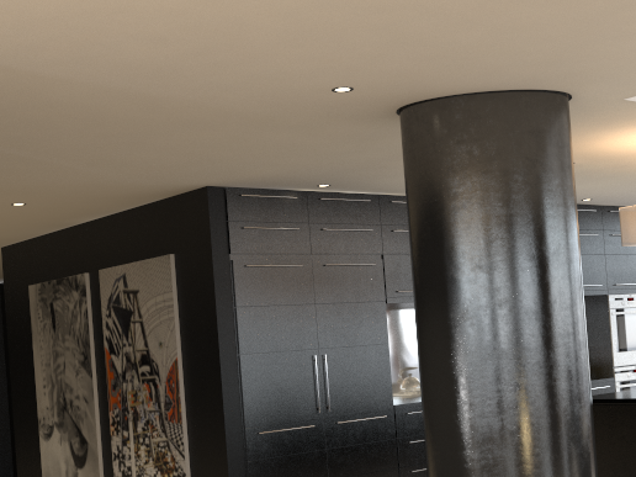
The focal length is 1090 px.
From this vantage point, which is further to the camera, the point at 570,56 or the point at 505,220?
the point at 505,220

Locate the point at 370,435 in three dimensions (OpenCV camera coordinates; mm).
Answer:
(406, 1542, 8429)

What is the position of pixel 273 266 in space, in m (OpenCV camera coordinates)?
(-0.33, 0.21, 8.08)

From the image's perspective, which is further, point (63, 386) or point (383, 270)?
point (63, 386)

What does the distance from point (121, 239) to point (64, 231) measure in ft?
3.37

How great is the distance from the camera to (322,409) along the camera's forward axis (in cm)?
818

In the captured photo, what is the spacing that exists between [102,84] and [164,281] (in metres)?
3.49

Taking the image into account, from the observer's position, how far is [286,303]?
8.12 metres

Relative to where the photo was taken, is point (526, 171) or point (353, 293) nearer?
point (526, 171)

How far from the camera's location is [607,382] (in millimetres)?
10270

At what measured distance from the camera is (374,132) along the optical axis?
6.33m

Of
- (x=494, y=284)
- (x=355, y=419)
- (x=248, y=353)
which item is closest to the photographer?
(x=494, y=284)

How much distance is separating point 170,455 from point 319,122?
3.37 m

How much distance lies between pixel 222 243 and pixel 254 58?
3347 millimetres

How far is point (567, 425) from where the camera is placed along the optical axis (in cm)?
532

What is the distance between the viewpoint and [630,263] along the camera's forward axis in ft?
35.1

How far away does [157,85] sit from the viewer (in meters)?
5.00

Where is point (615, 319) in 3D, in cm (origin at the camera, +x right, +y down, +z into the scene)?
(292, 79, 1046)

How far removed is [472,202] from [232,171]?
7.74 feet

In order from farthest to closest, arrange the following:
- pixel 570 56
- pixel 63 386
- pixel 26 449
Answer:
pixel 26 449 > pixel 63 386 > pixel 570 56

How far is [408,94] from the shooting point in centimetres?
543

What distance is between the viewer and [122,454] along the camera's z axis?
28.9ft

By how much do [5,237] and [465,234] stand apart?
582cm
